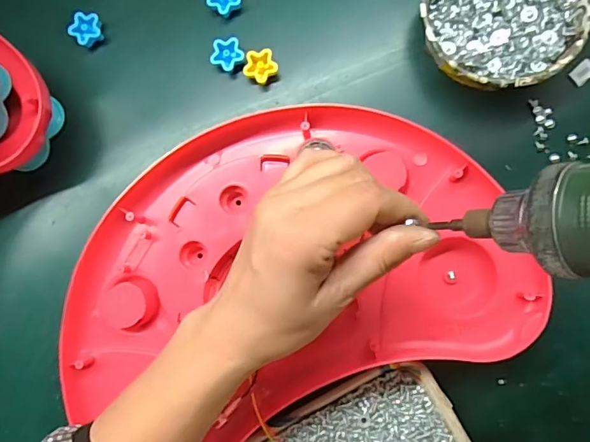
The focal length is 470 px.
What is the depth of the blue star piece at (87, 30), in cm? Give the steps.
Endpoints: (66, 31), (102, 31)
True size ≈ 3.0 cm
Apparent size = 102 - 66 = 36 px
Depth = focal length × true size / apparent size = 470 × 3.0 / 36 = 39.2 cm
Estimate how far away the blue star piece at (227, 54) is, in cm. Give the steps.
Endpoints: (230, 36), (230, 73)
True size ≈ 2.9 cm
Apparent size = 73 - 36 = 37 px
Depth = focal length × true size / apparent size = 470 × 2.9 / 37 = 36.8 cm
